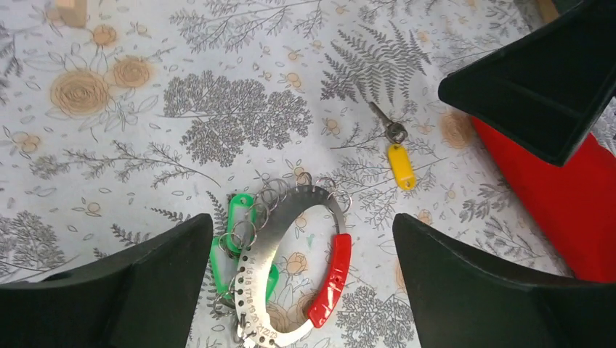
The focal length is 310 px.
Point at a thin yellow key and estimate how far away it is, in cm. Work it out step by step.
Location: (396, 152)
Edges: (393, 144), (409, 189)
Span in pixels = √((409 − 393)² + (189 − 144)²) = 48 px
Physical span ≈ 4.9 cm
Distance from the camera = focal length × physical span ÷ span in pixels = 310 × 4.9 ÷ 48 = 31.6 cm
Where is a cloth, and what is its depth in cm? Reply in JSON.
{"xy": [191, 99], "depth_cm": 27.0}
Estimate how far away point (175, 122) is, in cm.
26.1
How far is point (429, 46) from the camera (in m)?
0.375
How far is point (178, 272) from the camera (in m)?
0.108
